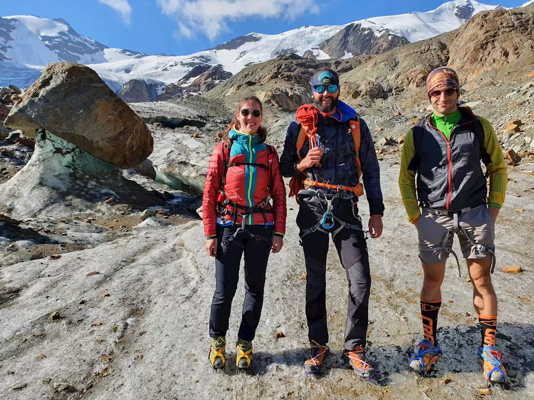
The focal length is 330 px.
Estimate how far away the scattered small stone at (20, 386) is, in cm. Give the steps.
Edges: (12, 389), (27, 384)
Actual span ≈ 14.7 cm
Apparent span = sqrt((27 - 12)^2 + (389 - 384)^2) = 16 px
Depth = focal length * actual span / apparent span = 330 * 14.7 / 16 = 303.2 cm
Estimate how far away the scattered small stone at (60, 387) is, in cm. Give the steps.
Edges: (53, 387), (69, 386)
Actual span ≈ 15.1 cm
Apparent span = sqrt((69 - 53)^2 + (387 - 386)^2) = 16 px
Depth = focal length * actual span / apparent span = 330 * 15.1 / 16 = 311.4 cm
